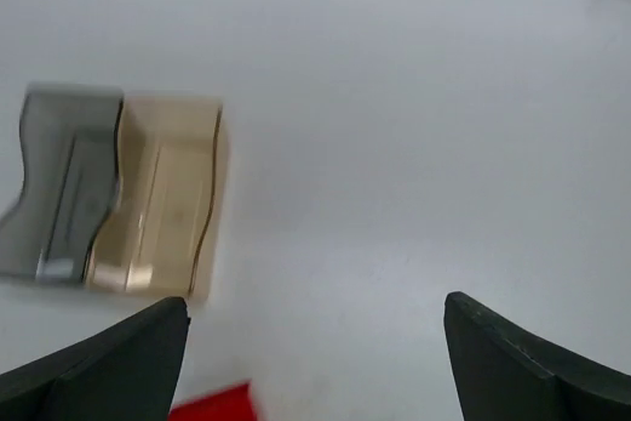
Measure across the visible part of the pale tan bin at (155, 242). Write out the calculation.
Actual size ≈ 16.4 cm
Edge pixels: (146, 291), (174, 99)
Size in pixels = √((174 − 146)² + (291 − 99)²) = 194 px
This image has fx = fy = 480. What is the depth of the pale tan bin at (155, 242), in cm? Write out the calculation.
Depth = focal length × actual size / size in pixels = 480 × 16.4 / 194 = 40.6 cm
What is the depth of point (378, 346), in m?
0.410
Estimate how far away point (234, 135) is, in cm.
45.3
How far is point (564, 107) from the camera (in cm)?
47.4
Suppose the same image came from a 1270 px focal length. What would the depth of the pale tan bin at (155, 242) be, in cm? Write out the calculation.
Depth = focal length × actual size / size in pixels = 1270 × 16.4 / 194 = 107.4 cm
